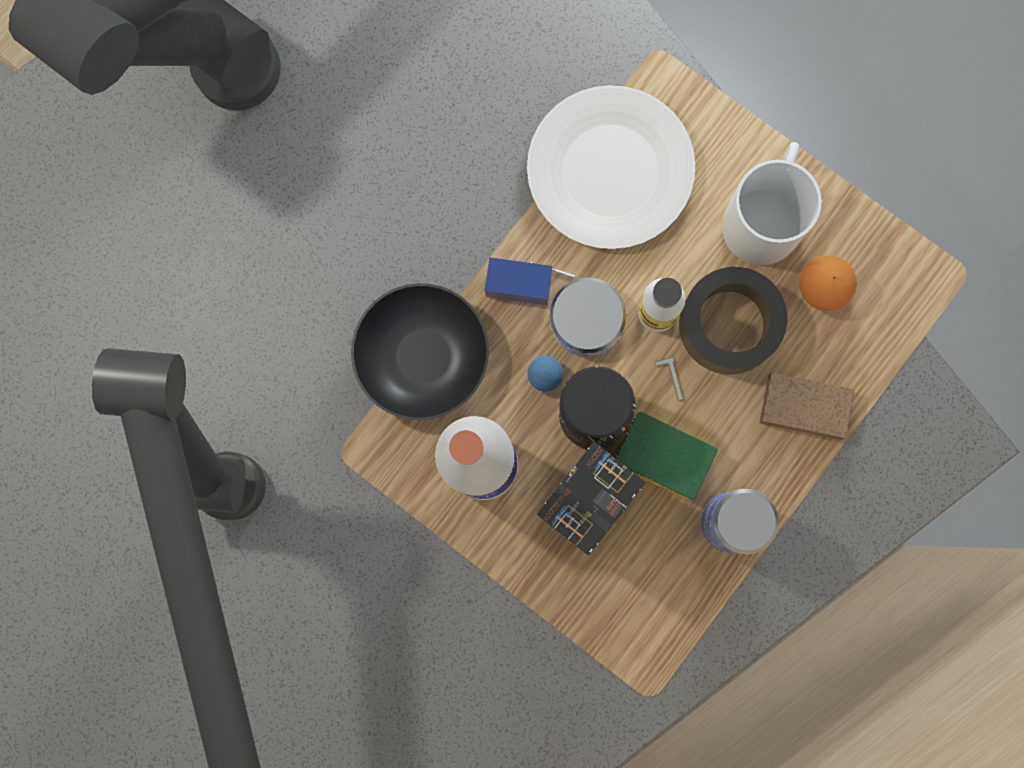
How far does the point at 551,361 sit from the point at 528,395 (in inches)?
2.16

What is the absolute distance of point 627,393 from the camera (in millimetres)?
1259

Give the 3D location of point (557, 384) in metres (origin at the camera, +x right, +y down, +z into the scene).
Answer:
(0.050, 0.001, 1.389)

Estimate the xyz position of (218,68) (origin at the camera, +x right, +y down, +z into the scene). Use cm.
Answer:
(-31.5, -33.9, 135.0)

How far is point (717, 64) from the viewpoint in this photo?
231.0 centimetres

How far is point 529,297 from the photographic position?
1394 mm

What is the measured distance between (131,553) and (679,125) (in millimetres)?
783

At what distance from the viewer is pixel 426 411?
139.2cm

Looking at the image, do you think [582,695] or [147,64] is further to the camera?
[582,695]

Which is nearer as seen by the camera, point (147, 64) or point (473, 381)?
point (147, 64)

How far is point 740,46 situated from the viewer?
2313mm

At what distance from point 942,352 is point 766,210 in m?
0.95

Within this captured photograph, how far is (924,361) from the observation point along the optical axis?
1.41m

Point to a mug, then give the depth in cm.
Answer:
[771,210], 142.7 cm

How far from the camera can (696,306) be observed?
1373 mm

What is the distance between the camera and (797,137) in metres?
2.29

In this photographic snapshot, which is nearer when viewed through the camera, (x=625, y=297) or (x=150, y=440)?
(x=150, y=440)

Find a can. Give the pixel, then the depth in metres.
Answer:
(587,317), 1.388 metres

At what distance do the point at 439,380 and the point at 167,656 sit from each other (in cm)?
42.9
